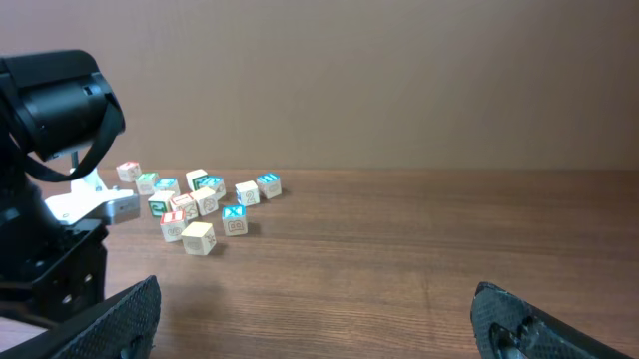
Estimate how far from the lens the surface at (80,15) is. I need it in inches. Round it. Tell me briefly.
The surface at (80,15) is at a depth of 22 inches.
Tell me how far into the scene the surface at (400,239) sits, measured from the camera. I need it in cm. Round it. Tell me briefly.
In this image, the depth of the surface at (400,239) is roughly 42 centimeters.
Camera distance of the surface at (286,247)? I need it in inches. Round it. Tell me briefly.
Relative to the camera, the surface at (286,247) sits at a depth of 16 inches.
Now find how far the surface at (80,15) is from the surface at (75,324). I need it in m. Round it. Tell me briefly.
The distance separating the surface at (75,324) and the surface at (80,15) is roughly 0.69 meters.
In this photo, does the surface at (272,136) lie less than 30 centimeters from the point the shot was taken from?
no
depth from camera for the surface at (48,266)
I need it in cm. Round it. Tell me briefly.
The surface at (48,266) appears at a camera distance of 21 centimeters.
